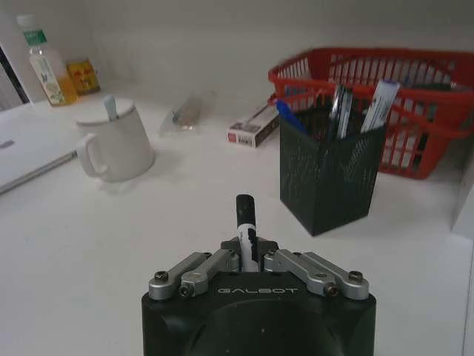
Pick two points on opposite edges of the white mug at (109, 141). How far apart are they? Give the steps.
Physical size ≈ 10.0 cm
Edges: (77, 155), (144, 127)
Size in the image = √((144 - 77)² + (155 - 127)²) = 73 px
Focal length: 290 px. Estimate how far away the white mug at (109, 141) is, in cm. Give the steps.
Depth = focal length · physical size / size in the image = 290 · 10.0 / 73 = 39.7 cm
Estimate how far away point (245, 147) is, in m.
0.468
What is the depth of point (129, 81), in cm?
86.2
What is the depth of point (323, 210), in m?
0.283
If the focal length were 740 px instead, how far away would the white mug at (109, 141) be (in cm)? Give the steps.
Depth = focal length · physical size / size in the image = 740 · 10.0 / 73 = 101.4 cm
